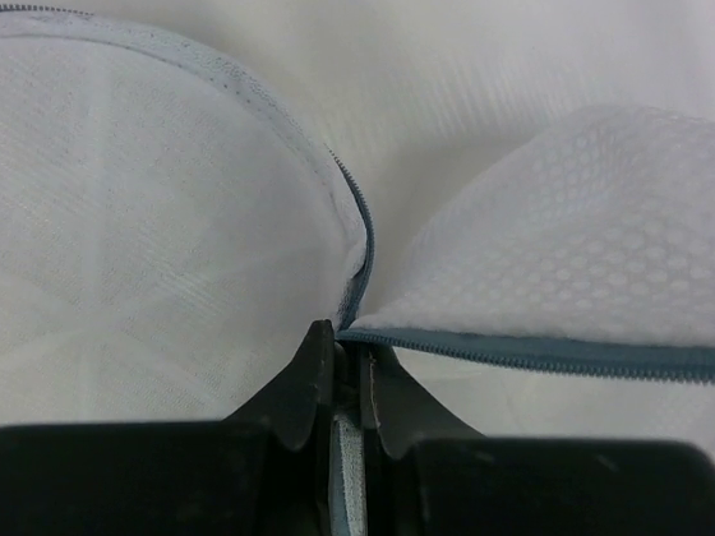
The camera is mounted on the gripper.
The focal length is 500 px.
Question: Depth reading at the spot at pixel (147,118), in inches?
Answer: 5.5 inches.

Question: Estimate the real-world distance between the spot at pixel (165,313) and the spot at pixel (147,118). Measure in inches.
Answer: 2.2 inches.

Question: camera to the spot at pixel (165,313) distance pls
Measure in inches.
Answer: 5.8 inches.

